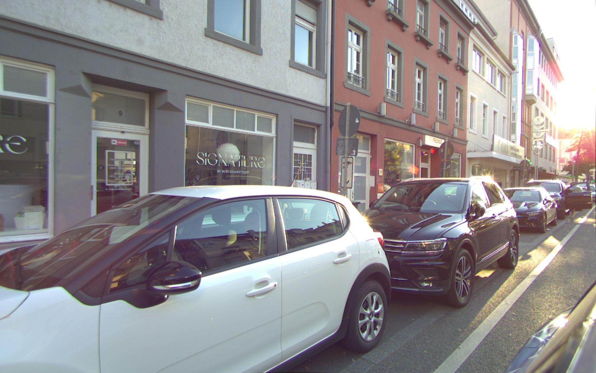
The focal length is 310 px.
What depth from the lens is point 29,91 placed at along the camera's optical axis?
4559mm

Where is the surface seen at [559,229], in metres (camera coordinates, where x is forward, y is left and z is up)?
(10.41, -8.98, -1.50)

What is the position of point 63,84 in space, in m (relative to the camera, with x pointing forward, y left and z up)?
(4.73, 3.55, 1.46)

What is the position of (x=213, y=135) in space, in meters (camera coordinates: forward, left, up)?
(10.81, 2.83, 1.59)

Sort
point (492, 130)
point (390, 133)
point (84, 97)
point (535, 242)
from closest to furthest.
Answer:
point (84, 97)
point (535, 242)
point (390, 133)
point (492, 130)

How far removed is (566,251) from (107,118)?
10007 millimetres

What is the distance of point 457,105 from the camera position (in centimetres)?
1603

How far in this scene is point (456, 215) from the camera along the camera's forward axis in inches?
162

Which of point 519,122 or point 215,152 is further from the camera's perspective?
point 519,122

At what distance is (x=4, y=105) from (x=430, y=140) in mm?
14017

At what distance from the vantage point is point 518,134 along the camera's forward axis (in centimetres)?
2397

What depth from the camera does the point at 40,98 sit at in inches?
180

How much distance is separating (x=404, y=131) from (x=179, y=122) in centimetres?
916

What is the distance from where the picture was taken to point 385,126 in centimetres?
1113

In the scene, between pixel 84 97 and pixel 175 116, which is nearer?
pixel 84 97

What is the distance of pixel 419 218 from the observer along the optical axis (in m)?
4.11

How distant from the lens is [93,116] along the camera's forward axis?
5511 mm

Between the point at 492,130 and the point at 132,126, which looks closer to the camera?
the point at 132,126

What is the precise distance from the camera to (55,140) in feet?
15.5

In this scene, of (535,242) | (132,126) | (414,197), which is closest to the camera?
(132,126)

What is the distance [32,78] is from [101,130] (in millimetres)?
1219

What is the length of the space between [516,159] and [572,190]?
18.7 ft

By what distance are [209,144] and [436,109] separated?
33.5ft
